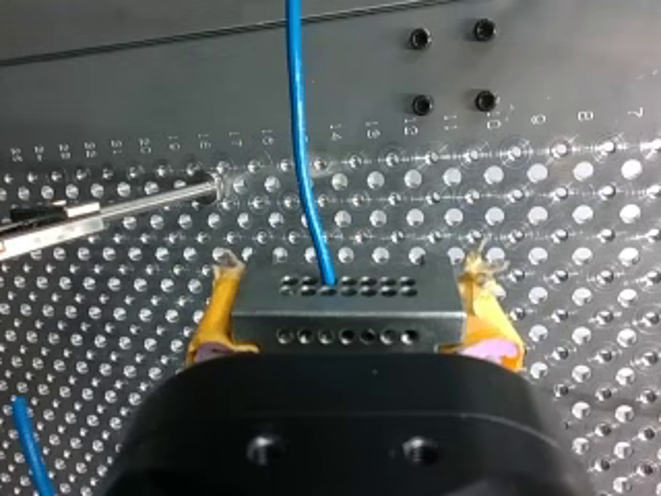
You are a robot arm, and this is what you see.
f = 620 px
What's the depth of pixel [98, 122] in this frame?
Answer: 14.8 in
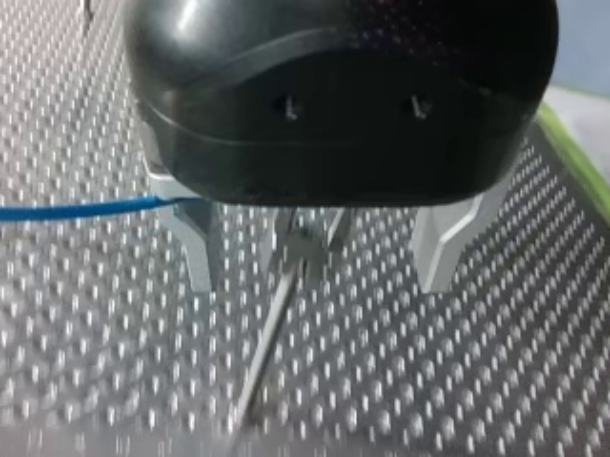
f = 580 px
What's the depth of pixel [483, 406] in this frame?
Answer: 14.1 in
